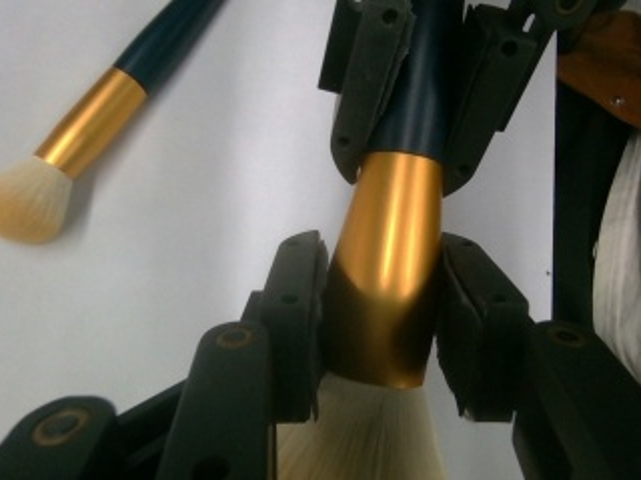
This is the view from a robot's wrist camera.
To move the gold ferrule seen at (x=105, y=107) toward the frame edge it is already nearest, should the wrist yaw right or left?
Right.

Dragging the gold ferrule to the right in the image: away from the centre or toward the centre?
Toward the centre.

